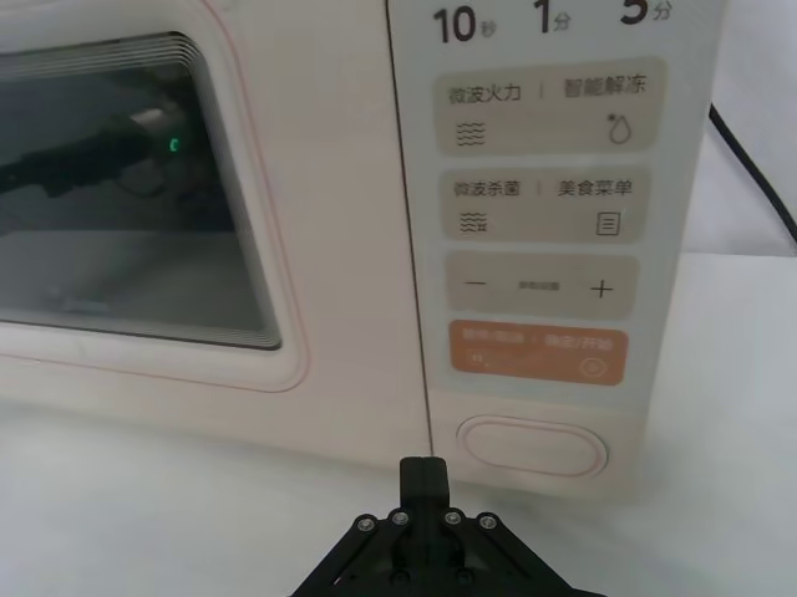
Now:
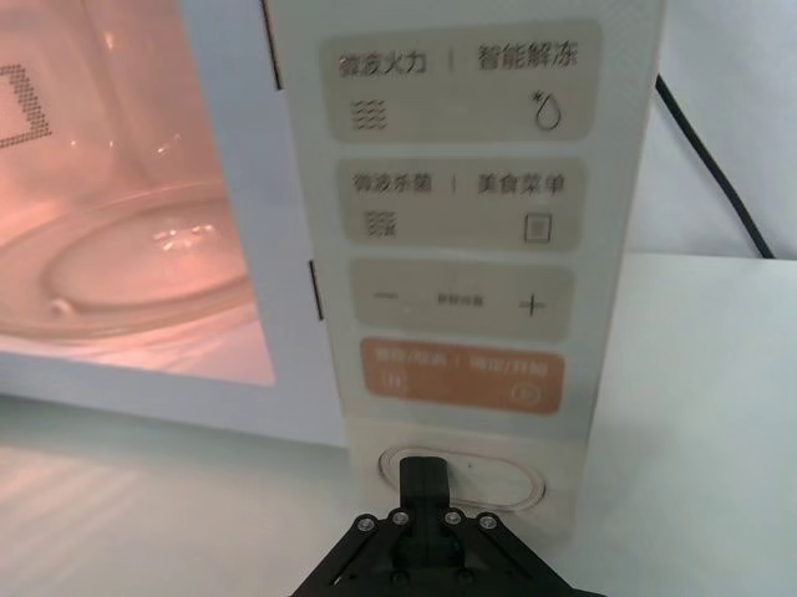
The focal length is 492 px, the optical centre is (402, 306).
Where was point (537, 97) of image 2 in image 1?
[611, 118]
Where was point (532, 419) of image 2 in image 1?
[598, 391]
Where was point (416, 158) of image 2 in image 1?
[508, 168]
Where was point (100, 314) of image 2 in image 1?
hidden
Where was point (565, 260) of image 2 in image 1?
[631, 250]
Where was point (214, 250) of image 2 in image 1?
hidden
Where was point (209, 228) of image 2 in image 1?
hidden
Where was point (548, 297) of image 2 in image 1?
[616, 282]
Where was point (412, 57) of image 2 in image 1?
[509, 89]
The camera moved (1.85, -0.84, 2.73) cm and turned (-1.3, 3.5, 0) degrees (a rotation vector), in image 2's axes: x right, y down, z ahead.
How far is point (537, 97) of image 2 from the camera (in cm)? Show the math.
Same point in image 1: (611, 118)
Lens distortion: small
Corrected for the turn = (611, 118) rotated by (1.3, -3.5, 0) degrees = (578, 110)
Shift in x = 578 - 537 = 41 px
Pixels from centre = 578 - 402 = 176 px
Depth = (focal length · move right - pixels from centre · move ahead) / shift = (492 · 1.85 - 176 · 2.73) / 41 = (910.2 - 480.48) / 41 = 429.72 / 41 = 10.5 cm
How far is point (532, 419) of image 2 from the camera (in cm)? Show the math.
Same point in image 1: (598, 391)
Lens distortion: small
Corrected for the turn = (598, 391) rotated by (1.3, -3.5, 0) degrees = (563, 378)
Shift in y = 378 - 419 = -41 px
Pixels from centre = 378 - 306 = 72 px
Depth = (focal length · move down - pixels from centre · move ahead) / shift = (492 · (-0.84) - 72 · 2.73) / (-41) = (-413.28 - 196.56) / (-41) = -609.84 / (-41) = 14.9 cm
